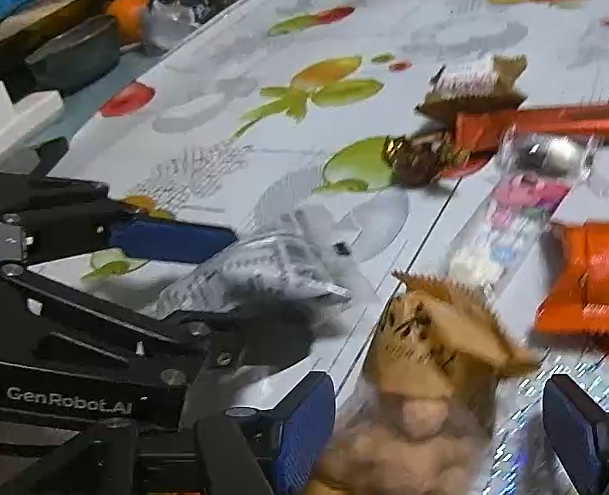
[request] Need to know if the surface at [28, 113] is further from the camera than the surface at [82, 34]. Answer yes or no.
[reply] no
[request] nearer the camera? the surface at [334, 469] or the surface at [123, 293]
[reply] surface at [334, 469]
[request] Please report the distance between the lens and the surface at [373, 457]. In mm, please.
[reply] 121
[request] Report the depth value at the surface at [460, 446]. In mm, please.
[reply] 117
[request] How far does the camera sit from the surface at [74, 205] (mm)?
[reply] 230
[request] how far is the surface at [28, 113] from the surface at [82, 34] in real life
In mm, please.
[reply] 150
